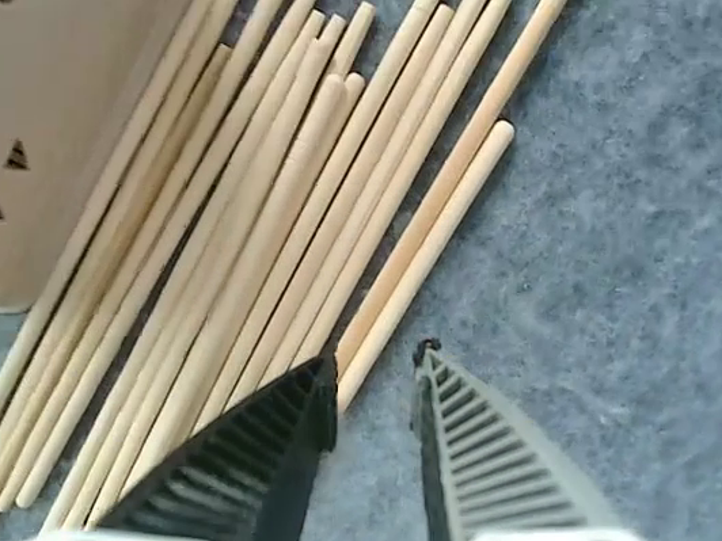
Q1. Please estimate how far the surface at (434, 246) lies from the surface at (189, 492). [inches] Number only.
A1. 3.8

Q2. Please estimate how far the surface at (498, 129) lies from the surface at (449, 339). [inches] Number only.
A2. 2.3

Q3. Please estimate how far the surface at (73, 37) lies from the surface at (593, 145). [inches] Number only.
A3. 5.1

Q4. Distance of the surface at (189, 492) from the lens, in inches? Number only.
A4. 3.5

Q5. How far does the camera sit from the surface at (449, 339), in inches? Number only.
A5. 6.7

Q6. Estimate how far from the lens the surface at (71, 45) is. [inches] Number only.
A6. 5.8

